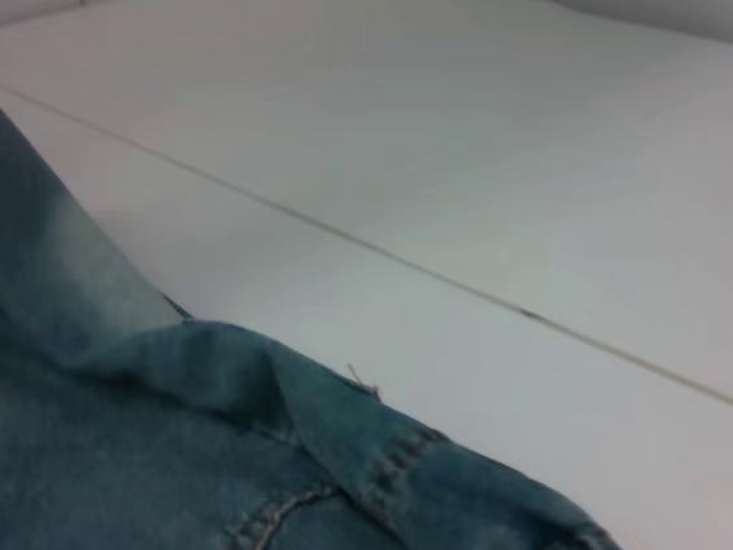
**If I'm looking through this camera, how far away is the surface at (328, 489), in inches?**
12.5in

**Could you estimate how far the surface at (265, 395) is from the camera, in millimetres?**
349mm

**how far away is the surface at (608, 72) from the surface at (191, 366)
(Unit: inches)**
21.9in

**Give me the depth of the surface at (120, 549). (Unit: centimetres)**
29.7cm

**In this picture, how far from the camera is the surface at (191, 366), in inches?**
14.2in

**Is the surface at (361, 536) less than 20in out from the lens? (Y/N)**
Y

